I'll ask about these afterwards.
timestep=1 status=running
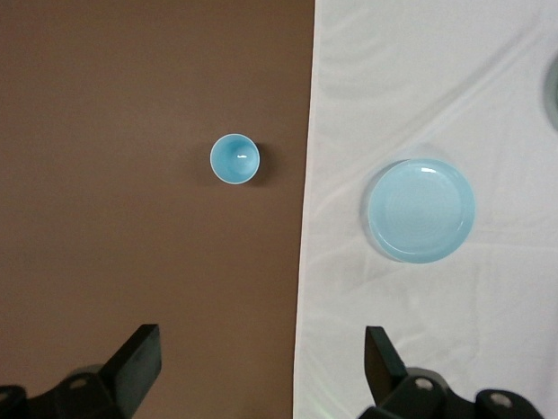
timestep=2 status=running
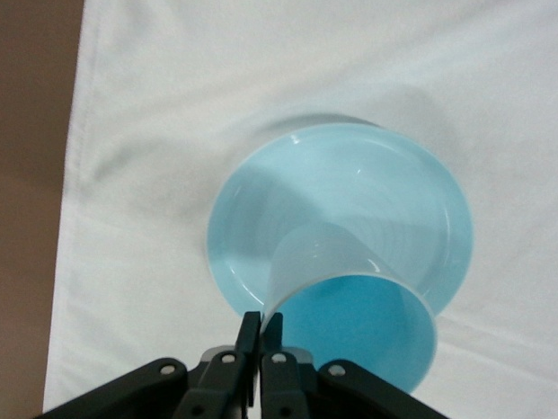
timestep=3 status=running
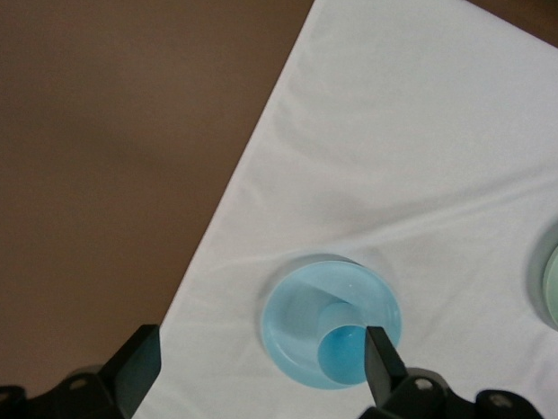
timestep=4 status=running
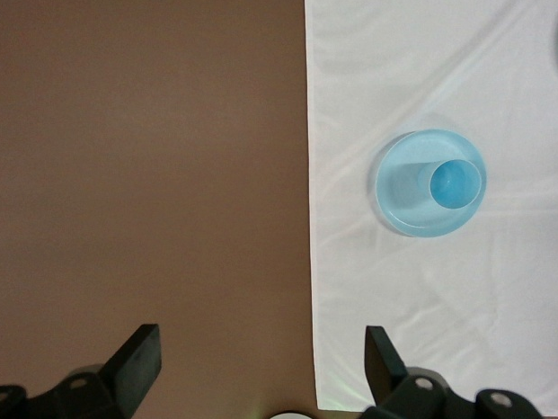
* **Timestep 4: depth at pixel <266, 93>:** 0.587 meters
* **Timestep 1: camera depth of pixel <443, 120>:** 0.593 meters
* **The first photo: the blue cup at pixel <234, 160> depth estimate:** 0.602 meters
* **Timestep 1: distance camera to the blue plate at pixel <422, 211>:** 0.608 meters
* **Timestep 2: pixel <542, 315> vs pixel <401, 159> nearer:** Pixel <401, 159>
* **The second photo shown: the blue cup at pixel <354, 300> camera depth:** 0.223 meters
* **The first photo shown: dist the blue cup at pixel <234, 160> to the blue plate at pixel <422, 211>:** 0.338 meters
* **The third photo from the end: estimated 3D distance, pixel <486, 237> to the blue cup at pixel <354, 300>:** 0.113 meters
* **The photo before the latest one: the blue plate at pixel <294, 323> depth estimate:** 0.469 meters
